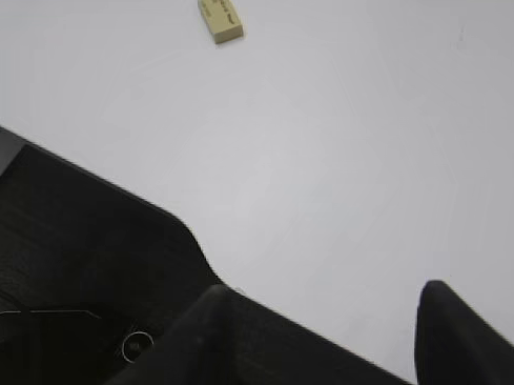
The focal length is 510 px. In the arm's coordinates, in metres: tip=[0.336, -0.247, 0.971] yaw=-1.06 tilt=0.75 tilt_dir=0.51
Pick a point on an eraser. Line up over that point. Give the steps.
Eraser: pixel (219, 13)
Spot straight below the gripper: (319, 378)
Offset right in the image ≈ -0.069 m
Offset up in the image ≈ 0.230 m
Image right, in the arm's axes = (cos(yaw), sin(yaw)) = (cos(-1.06), sin(-1.06)) = (0.489, -0.872)
Image up, in the arm's axes = (-sin(yaw), cos(yaw)) = (0.872, 0.489)
Move = offset right × image right + offset up × image up = -0.069 × (0.489, -0.872) + 0.230 × (0.872, 0.489) = (0.167, 0.173) m
Goal = tip + move = (0.336, -0.247) + (0.167, 0.173) = (0.503, -0.074) m
Length of the move = √(0.167² + 0.173²) = 0.240 m
Lined up before the move (within 0.02 m)? 0.240 ≥ 0.02, so no
